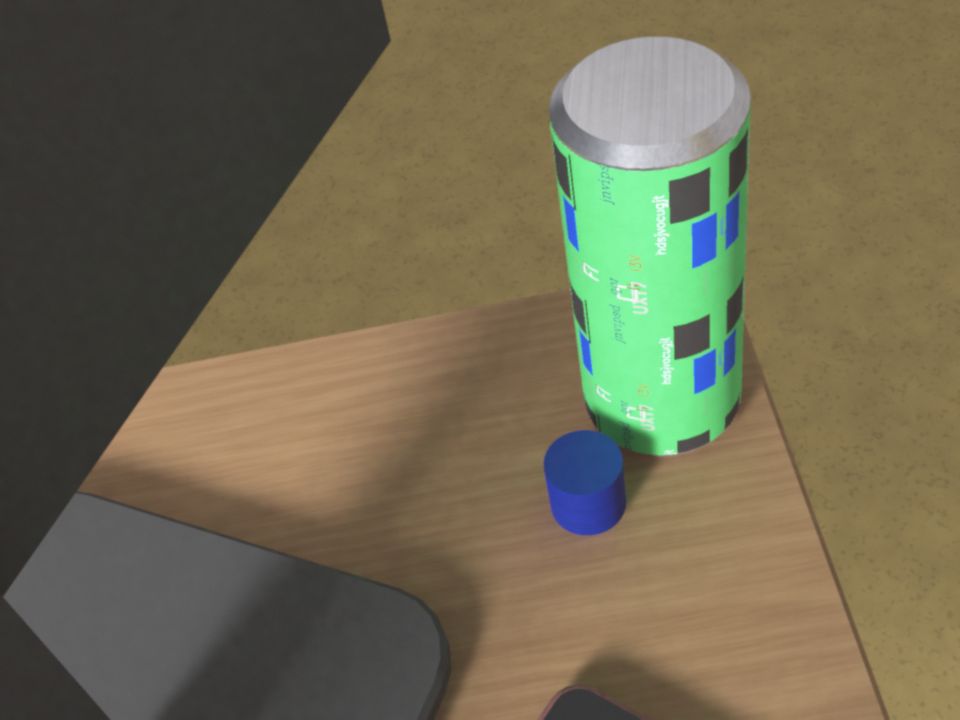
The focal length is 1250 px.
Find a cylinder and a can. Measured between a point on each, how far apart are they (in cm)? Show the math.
Cylinder: pixel (585, 482), depth ~ 38.4 cm
Can: pixel (655, 237), depth ~ 33.3 cm
Offset in the image plane ~ 7.2 cm
Depth offset = 38.4 - 33.3 = 5.1 cm
Straight-line distance = sqrt(offset in the image plane**2 + depth offset**2) = sqrt(7.2**2 + 5.1**2) = 8.8 cm
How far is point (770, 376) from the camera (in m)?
1.568
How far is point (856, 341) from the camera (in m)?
1.584
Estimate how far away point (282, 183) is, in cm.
37.8
